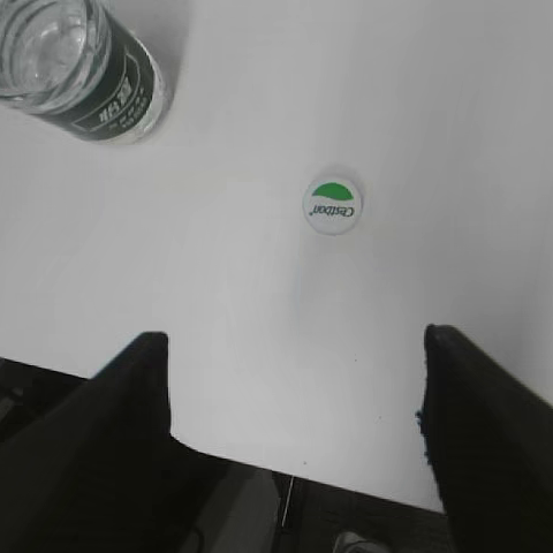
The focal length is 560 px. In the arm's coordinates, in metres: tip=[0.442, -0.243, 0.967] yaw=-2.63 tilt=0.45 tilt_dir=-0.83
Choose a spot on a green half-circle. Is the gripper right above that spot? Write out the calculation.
Green half-circle: at (333, 190)
Going straight down, the gripper lands at: (328, 304)
Gap right in the picture ≈ 0.003 m
Gap up in the picture ≈ 0.061 m
Picture right, in the arm's axes = (cos(yaw), sin(yaw)) = (cos(-2.63), sin(-2.63)) = (-0.872, -0.490)
Picture up, in the arm's axes = (-sin(yaw), cos(yaw)) = (0.490, -0.872)
Move = gap right * picture right + gap up * picture up = 0.003 * (-0.872, -0.490) + 0.061 * (0.490, -0.872) = (0.027, -0.055) m
Goal = tip + move = (0.442, -0.243) + (0.027, -0.055) = (0.469, -0.298) m
Length of the move = sqrt(0.027^2 + (-0.055)^2) = 0.061 m
Lined up (within 0.02 m)? 0.061 >= 0.02, so no
